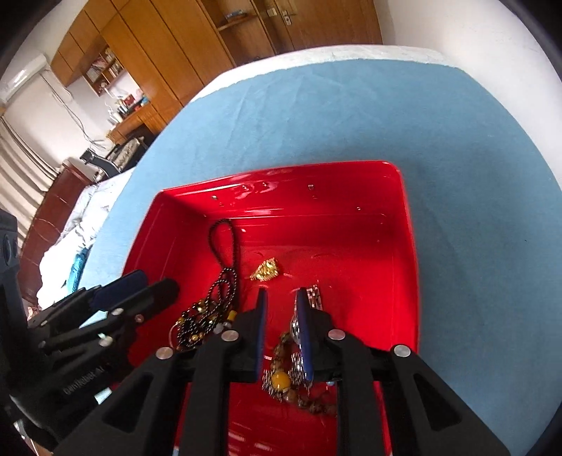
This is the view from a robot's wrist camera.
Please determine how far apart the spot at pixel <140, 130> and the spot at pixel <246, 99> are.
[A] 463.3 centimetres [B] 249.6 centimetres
B
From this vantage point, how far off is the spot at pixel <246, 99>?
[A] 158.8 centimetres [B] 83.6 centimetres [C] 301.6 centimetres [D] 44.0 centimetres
D
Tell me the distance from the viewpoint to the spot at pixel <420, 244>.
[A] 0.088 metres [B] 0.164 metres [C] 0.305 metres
B
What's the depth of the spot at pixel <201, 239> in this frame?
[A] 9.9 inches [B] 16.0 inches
A
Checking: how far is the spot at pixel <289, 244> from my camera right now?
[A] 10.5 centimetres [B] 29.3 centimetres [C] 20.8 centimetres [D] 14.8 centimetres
C
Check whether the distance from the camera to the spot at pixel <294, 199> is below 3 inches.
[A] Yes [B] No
B
